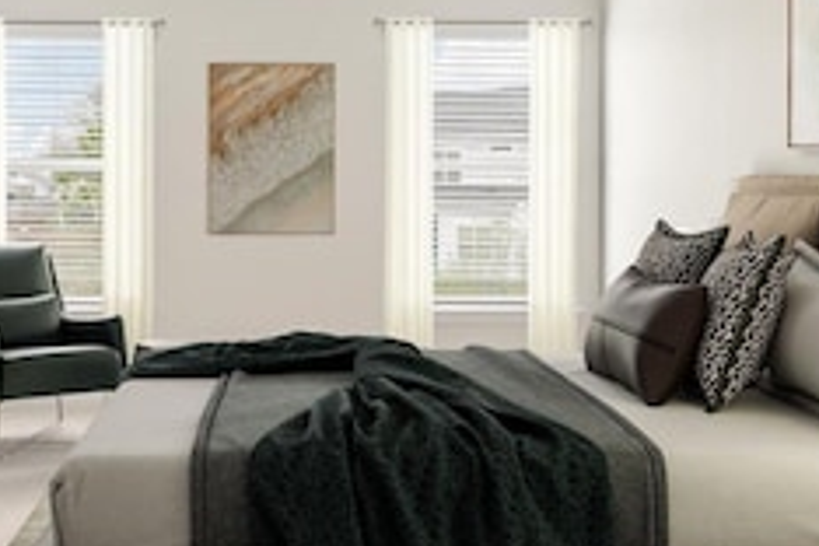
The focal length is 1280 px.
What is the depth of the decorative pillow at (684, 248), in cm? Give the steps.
Endpoints: (629, 273), (726, 229)
Physical size ≈ 34.7 cm
Size in the image = √((726 - 629)² + (273 - 229)²) = 107 px
Distance = focal length · physical size / size in the image = 1280 · 34.7 / 107 = 415.1 cm
